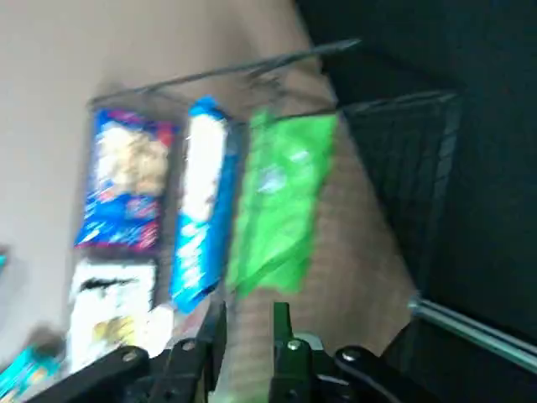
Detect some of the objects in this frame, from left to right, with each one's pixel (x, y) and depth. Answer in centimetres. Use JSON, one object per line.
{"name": "blue snack package", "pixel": [3, 250], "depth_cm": 44.5}
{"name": "blue snack package", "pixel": [29, 368], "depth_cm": 45.0}
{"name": "white snack package", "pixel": [112, 302], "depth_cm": 46.6}
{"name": "blue snack package", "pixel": [127, 174], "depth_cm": 46.7}
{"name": "blue and white package", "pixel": [204, 217], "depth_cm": 36.3}
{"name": "green plastic bag", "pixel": [288, 162], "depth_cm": 19.7}
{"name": "black wire basket", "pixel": [404, 143], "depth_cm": 64.1}

